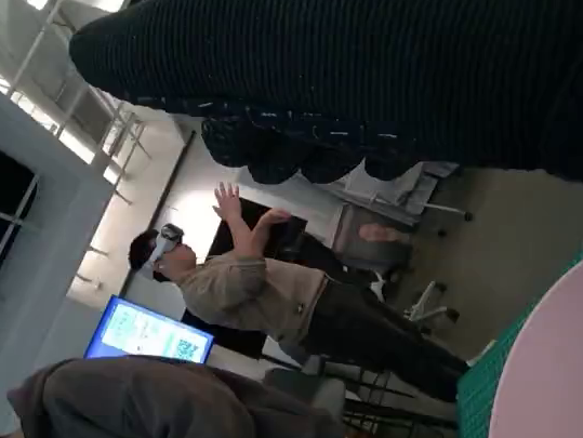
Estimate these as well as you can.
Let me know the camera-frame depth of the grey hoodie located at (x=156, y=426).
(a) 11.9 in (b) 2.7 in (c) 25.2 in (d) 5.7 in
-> c
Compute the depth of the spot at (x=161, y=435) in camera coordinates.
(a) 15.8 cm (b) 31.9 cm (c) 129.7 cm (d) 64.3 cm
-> d
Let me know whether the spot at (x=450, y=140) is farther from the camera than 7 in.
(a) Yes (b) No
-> b
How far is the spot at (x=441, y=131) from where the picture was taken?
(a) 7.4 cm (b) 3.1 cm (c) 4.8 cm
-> a
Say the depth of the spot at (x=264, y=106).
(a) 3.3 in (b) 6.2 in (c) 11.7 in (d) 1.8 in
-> a
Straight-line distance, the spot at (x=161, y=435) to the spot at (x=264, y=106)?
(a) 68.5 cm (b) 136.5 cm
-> a
